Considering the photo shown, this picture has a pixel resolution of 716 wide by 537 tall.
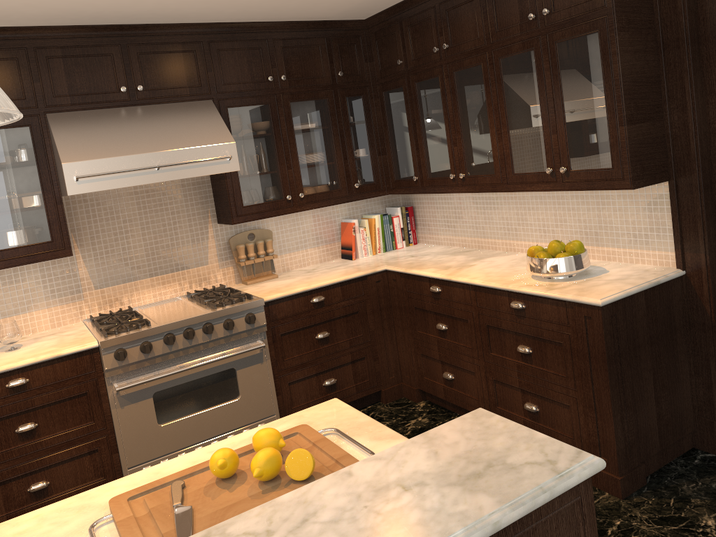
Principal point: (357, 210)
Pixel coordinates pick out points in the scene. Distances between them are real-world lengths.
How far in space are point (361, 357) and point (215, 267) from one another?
3.77 feet

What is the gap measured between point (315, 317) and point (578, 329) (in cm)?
165

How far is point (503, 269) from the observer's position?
3490 mm

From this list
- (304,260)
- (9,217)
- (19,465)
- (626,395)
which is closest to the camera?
(626,395)

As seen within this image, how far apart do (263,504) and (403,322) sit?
118 inches

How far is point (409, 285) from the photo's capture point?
393cm

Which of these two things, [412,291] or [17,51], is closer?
[17,51]

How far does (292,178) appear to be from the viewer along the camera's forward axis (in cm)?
410

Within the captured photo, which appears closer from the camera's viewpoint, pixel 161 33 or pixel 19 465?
pixel 19 465

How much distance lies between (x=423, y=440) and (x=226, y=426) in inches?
102

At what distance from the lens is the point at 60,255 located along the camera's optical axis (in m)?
3.39

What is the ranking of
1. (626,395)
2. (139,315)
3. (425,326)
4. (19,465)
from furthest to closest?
(425,326) > (139,315) > (19,465) > (626,395)

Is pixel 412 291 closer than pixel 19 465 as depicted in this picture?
No

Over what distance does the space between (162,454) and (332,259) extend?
1796mm

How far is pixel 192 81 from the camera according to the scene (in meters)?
3.76

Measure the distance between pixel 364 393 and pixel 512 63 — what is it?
7.42ft

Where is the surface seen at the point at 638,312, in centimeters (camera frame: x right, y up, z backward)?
(127, -46, -281)

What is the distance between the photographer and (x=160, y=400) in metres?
3.37

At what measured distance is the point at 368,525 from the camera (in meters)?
1.00

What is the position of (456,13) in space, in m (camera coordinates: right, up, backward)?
(0.57, 1.14, -3.58)

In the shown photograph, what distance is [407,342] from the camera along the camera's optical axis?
405 cm

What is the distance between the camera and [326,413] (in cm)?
190

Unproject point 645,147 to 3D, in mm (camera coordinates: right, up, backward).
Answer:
(1317, 286, -2833)
